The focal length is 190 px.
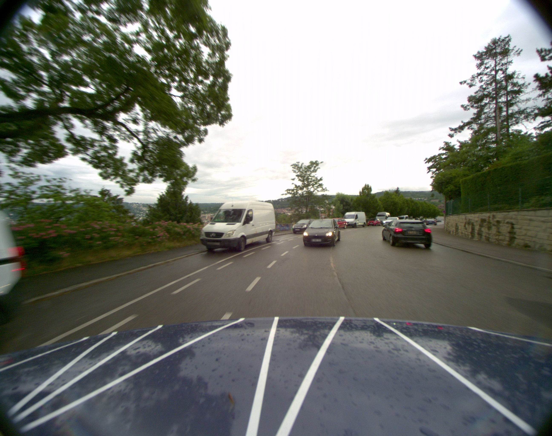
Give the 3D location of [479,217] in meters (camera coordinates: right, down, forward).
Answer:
(12.30, -0.15, 11.75)

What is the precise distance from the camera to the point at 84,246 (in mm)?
6596

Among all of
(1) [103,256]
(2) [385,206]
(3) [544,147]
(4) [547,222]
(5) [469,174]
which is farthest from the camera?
(2) [385,206]

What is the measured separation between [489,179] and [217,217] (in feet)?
53.3

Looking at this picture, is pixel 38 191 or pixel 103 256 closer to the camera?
pixel 103 256

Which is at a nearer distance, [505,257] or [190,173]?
[505,257]

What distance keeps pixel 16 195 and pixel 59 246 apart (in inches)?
799

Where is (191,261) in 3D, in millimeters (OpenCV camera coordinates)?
(-3560, 1707, 8037)

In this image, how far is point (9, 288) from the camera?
246 cm

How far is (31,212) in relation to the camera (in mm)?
16773

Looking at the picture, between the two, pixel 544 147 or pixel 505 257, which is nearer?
pixel 505 257

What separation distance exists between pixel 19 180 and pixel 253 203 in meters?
23.4

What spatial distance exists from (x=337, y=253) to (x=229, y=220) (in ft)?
19.8

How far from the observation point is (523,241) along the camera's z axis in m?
8.71

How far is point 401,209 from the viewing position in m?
54.9

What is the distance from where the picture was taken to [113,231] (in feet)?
26.7

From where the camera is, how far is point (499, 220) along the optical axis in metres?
10.2

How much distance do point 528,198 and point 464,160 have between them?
42.9 feet

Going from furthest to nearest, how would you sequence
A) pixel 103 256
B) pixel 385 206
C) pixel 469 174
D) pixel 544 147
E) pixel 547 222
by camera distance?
pixel 385 206 → pixel 469 174 → pixel 544 147 → pixel 547 222 → pixel 103 256

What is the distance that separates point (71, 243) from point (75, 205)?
1642cm

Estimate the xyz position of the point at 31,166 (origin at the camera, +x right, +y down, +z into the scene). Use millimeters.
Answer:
(-12842, -2797, 10142)

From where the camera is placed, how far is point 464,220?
44.9ft

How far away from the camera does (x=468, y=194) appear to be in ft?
47.0
